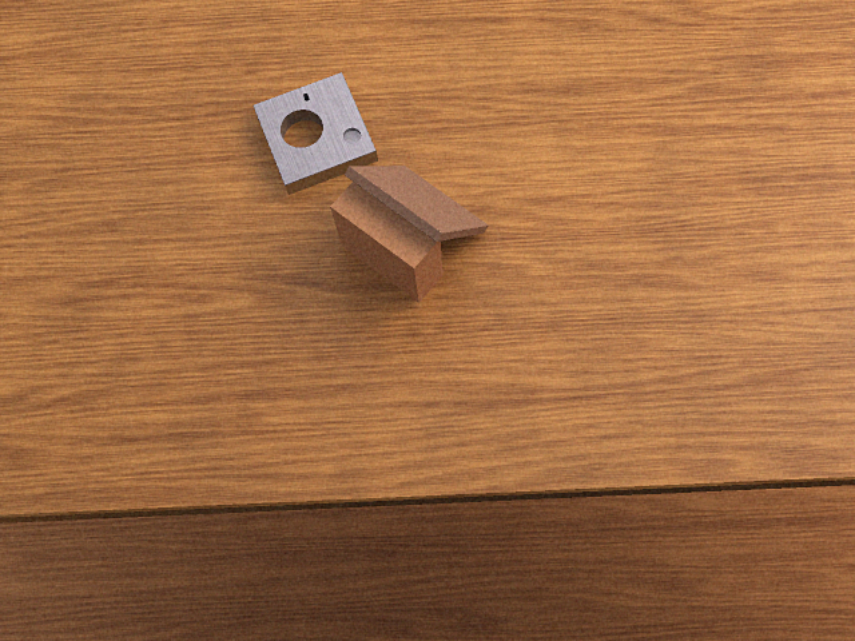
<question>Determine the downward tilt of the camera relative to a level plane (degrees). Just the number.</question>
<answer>71</answer>
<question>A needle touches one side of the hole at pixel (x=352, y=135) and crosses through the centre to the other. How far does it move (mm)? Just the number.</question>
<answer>16</answer>
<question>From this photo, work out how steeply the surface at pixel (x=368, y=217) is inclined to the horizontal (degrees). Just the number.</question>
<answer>0</answer>
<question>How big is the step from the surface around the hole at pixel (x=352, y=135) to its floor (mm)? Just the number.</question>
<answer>5</answer>
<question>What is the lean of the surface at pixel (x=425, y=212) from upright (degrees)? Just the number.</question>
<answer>35</answer>
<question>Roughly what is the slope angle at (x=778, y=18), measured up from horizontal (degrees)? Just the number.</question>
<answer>0</answer>
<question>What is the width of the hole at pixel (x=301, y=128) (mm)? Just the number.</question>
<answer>37</answer>
